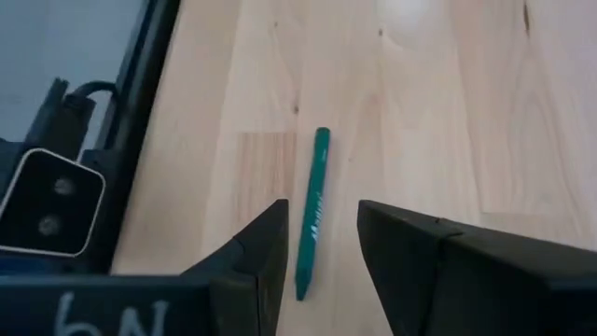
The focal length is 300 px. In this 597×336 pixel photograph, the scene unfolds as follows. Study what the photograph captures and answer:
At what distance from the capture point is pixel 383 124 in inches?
6.63

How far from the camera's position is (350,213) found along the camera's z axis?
0.500 ft

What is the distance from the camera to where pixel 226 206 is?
0.529 feet

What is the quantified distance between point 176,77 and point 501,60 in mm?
201

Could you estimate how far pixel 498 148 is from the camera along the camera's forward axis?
0.513 ft

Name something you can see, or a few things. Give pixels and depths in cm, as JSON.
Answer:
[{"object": "green crayon", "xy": [312, 211], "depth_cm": 15.3}]

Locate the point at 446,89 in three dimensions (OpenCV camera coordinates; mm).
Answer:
(86, -45, 172)

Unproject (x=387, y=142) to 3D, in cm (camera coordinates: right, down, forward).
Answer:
(4.9, -1.4, 16.4)

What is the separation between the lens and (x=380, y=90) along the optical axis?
17.7 cm

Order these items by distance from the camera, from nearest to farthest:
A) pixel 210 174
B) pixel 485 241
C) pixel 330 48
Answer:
pixel 485 241 → pixel 210 174 → pixel 330 48

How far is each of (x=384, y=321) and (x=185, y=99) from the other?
0.548 ft

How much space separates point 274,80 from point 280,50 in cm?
2.4

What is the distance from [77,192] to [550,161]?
0.773 feet

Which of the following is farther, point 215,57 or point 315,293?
point 215,57

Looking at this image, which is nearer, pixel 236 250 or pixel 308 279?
pixel 236 250

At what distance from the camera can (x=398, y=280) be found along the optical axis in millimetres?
77

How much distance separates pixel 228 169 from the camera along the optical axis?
0.169 metres

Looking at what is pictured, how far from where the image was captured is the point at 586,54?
0.559 ft
